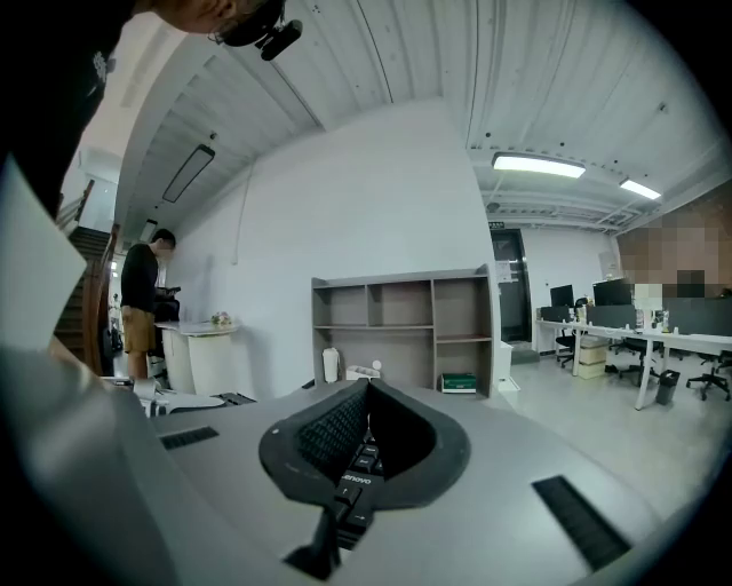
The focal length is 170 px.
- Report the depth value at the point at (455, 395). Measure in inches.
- Somewhere near 27.0 in.
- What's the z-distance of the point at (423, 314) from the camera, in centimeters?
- I'd estimate 85.2 cm.
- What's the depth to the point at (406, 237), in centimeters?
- I'd estimate 90.9 cm.
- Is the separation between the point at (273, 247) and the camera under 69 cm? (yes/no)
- no
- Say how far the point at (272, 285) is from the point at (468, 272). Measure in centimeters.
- Somewhere around 127.0 cm.
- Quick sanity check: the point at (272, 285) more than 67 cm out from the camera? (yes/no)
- yes
